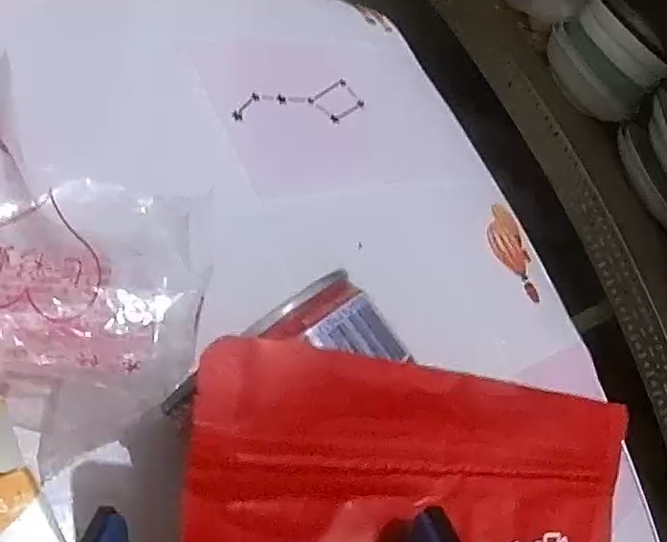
Input: How far do you reckon the spot at pixel (140, 303) is from the spot at pixel (143, 276) in inches? Answer in a sentence.
Output: The spot at pixel (143, 276) lies at a distance from the spot at pixel (140, 303) of about 0.4 inches.
Input: Depth estimate for the spot at pixel (578, 449), please. Use inches. Answer in a sentence.
Output: In this image, the depth of the spot at pixel (578, 449) is roughly 5.9 inches.
Input: How far is the spot at pixel (597, 286) from me, looking through this camera in inches? Answer in a sentence.
Output: The estimated depth of the spot at pixel (597, 286) from the camera is 31.1 inches.
Input: Could you estimate how far the spot at pixel (200, 161) is from the camera in inches? Answer in a sentence.
Output: Along the camera's viewing axis, the spot at pixel (200, 161) is 8.9 inches out.
Input: What's the camera's distance to the spot at pixel (53, 426) in inches? Answer in a sentence.
Output: The estimated depth of the spot at pixel (53, 426) from the camera is 5.9 inches.
Input: How far off is the spot at pixel (578, 449) from the spot at pixel (597, 286) in inches? Answer in a sentence.
Output: A straight line from the spot at pixel (597, 286) to the spot at pixel (578, 449) would be 28.0 inches long.
Input: Please verify whether the lens is less than 12 inches from the spot at pixel (140, 303). (yes/no)
Output: Yes.
Input: If you stretched a string from the spot at pixel (53, 426) straight to the spot at pixel (200, 161), how long would it be in inches? Answer in a sentence.
Output: As the crow flies, the spot at pixel (53, 426) to the spot at pixel (200, 161) is 4.7 inches.
